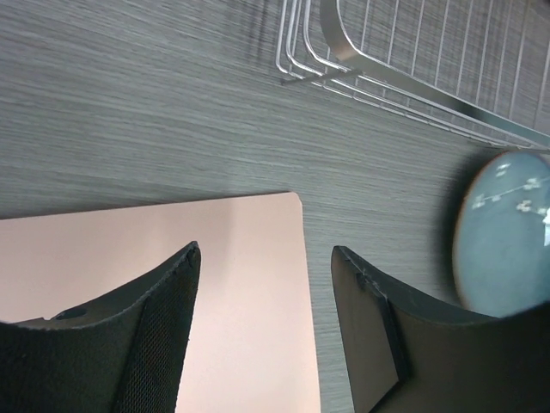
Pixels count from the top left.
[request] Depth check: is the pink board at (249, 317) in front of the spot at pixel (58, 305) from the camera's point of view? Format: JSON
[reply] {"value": false}
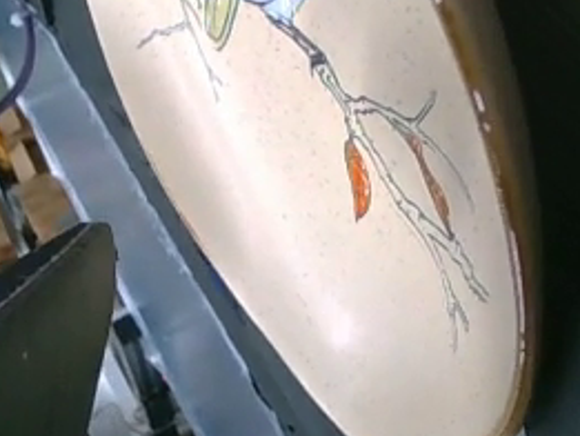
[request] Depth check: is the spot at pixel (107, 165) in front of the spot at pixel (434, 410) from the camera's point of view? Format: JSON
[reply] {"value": false}
